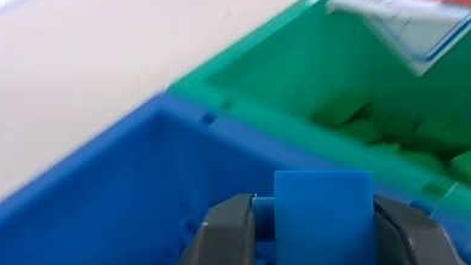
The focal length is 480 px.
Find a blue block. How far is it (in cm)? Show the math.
Position in the image: (320, 253)
Opposite edges: (275, 255), (376, 253)
Apparent span = √((376 - 275)² + (255 - 253)²) = 101 px
True span ≈ 1.8 cm
Depth = focal length × true span / apparent span = 480 × 1.8 / 101 = 8.6 cm
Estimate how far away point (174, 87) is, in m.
0.208
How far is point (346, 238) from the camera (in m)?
0.085
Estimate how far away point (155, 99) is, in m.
0.203
